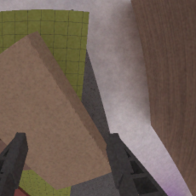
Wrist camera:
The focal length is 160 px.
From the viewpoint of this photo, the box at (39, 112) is 14.4 cm away.
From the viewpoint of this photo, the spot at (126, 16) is 78.1 cm away.
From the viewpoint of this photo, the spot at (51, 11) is 14.9 cm away.
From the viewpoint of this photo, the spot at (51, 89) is 13.6 cm away.
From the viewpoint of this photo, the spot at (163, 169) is 146.3 cm away.
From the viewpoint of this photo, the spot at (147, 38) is 76.2 cm away.
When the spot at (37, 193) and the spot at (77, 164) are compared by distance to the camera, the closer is the spot at (77, 164).
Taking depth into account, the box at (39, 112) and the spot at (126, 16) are 80.1 cm apart.
